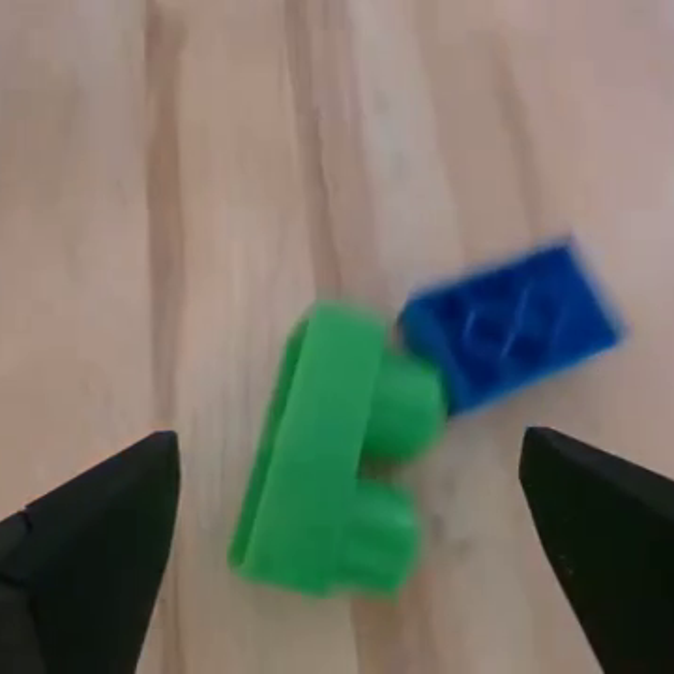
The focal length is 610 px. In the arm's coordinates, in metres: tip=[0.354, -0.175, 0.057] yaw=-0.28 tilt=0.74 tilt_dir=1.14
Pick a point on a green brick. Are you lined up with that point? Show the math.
Green brick: at (339, 455)
Where the gripper would land if it went straight down: (316, 480)
Offset right in the picture ≈ 0.007 m
Offset up in the picture ≈ 0.006 m
Picture right, in the arm's axes = (cos(yaw), sin(yaw)) = (cos(-0.28), sin(-0.28)) = (0.961, -0.276)
Picture up, in the arm's axes = (-sin(yaw), cos(yaw)) = (0.276, 0.961)
Move = offset right × picture right + offset up × picture up = 0.007 × (0.961, -0.276) + 0.006 × (0.276, 0.961) = (0.008, 0.004) m
Target = tip + move = (0.354, -0.175) + (0.008, 0.004) = (0.362, -0.171) m
Distance to move = √(0.008² + 0.004²) = 0.009 m
Lined up (within 0.02 m)? 0.009 < 0.02, so yes
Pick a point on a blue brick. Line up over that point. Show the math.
Blue brick: at (510, 322)
Where the gripper would land if it went straight down: (316, 480)
Offset right in the picture ≈ 0.056 m
Offset up in the picture ≈ 0.044 m
Picture right, in the arm's axes = (cos(yaw), sin(yaw)) = (cos(-0.28), sin(-0.28)) = (0.961, -0.276)
Picture up, in the arm's axes = (-sin(yaw), cos(yaw)) = (0.276, 0.961)
Move = offset right × picture right + offset up × picture up = 0.056 × (0.961, -0.276) + 0.044 × (0.276, 0.961) = (0.066, 0.027) m
Target = tip + move = (0.354, -0.175) + (0.066, 0.027) = (0.420, -0.148) m
Distance to move = √(0.066² + 0.027²) = 0.071 m
Lined up before moving (within 0.02 m)? 0.071 ≥ 0.02, so no
